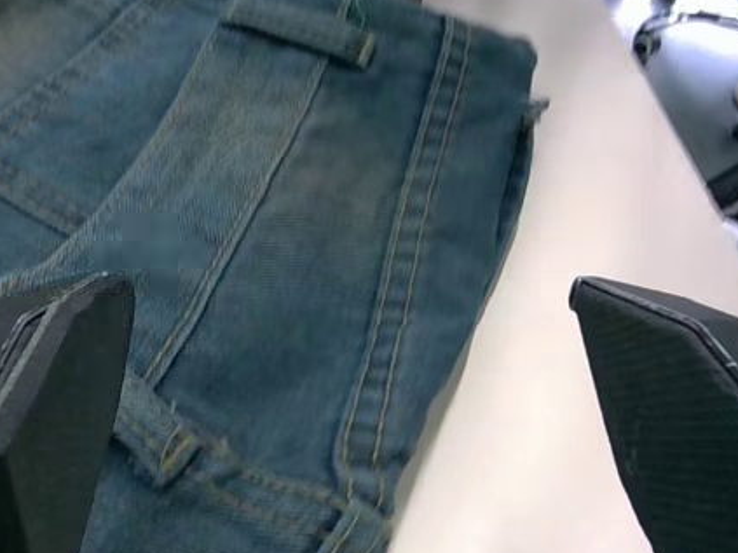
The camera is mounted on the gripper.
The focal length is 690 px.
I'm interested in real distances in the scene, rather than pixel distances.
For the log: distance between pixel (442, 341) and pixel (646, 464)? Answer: about 127mm
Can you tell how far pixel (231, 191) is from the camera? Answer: about 216mm
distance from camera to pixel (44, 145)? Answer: about 206mm
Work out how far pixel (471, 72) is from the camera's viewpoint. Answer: about 275mm
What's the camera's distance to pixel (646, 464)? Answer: about 87mm
